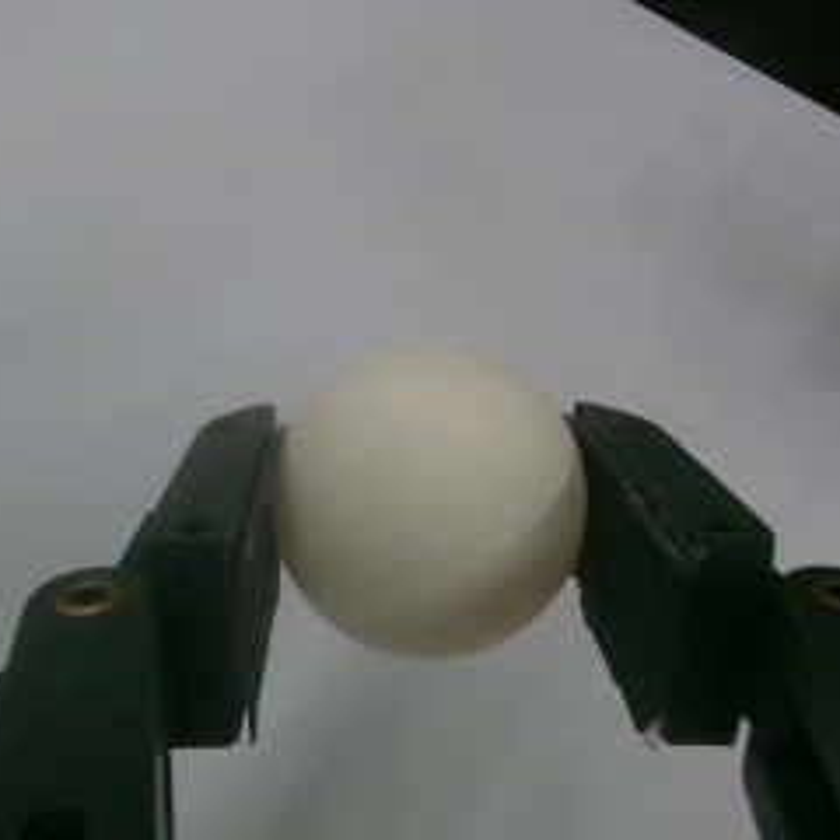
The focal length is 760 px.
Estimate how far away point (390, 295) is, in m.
0.249
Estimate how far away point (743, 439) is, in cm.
24.8
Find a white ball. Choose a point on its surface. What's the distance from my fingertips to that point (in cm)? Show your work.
Where the fingertips would meet: pixel (415, 470), depth ≈ 11.4 cm
White ball: pixel (428, 491), depth ≈ 7.1 cm
Forward = object depth - fingertip depth = 7.1 - 11.4 = -4.3 cm
Right of the fingertips ≈ -0.2 cm
Down from the fingertips ≈ -0.1 cm
Straight-line distance = √(forward² + right² + down²) = √((-4.3)² + (-0.2)² + (-0.1)²) = 4.3 cm
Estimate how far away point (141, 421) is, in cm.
20.0
